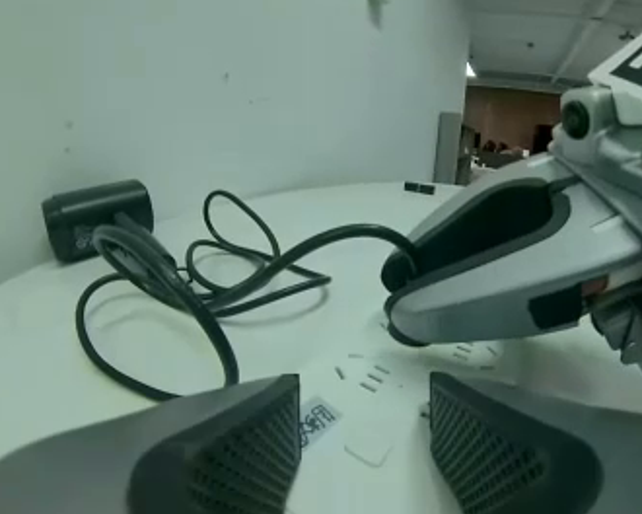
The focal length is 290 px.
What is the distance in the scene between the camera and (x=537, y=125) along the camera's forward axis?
13.516 feet

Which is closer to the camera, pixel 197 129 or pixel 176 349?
pixel 176 349

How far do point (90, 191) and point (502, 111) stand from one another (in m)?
5.991

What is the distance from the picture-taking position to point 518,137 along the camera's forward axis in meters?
4.351

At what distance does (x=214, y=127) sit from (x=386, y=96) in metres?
0.715

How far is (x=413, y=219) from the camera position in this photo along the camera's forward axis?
459 millimetres

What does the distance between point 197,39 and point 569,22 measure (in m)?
4.272

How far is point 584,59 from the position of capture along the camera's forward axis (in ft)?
9.178

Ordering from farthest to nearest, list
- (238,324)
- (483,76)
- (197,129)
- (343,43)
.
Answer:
(483,76), (343,43), (197,129), (238,324)

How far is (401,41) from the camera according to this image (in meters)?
0.921

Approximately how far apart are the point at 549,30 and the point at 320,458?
4.753 metres

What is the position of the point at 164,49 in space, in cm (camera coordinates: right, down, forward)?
(-22.9, -28.4, 33.6)

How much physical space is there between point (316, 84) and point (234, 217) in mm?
402

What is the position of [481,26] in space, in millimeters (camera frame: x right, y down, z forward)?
(2076, -3102, 2863)

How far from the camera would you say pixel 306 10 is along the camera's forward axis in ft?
1.686

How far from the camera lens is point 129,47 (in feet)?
0.977

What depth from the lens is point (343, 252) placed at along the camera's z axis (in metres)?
0.323

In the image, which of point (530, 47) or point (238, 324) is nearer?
point (238, 324)

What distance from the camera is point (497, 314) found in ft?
0.304

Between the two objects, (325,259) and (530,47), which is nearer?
(325,259)

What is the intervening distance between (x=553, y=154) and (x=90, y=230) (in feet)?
1.323

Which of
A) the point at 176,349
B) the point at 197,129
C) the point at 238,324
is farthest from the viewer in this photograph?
the point at 197,129

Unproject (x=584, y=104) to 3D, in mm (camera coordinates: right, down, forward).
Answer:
(107, -62, 82)
